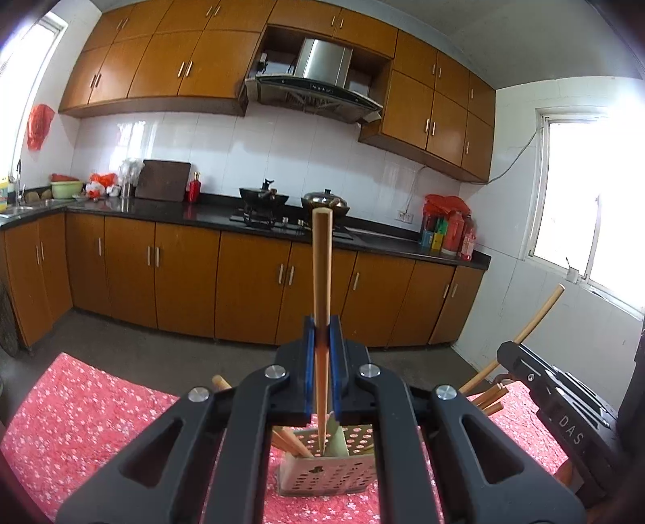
The 3D distance between the perforated chopstick holder @ (327,464) and the spot at pixel (388,394) comes to 20 cm.
Of the spot at pixel (388,394) and the perforated chopstick holder @ (327,464), the more distant from the viewpoint is the perforated chopstick holder @ (327,464).
In this image, the depth of the spot at pixel (269,107) is roughly 152 cm.
The depth of the spot at pixel (120,289) is 112 cm.
The spot at pixel (424,125) is at a depth of 144 cm.
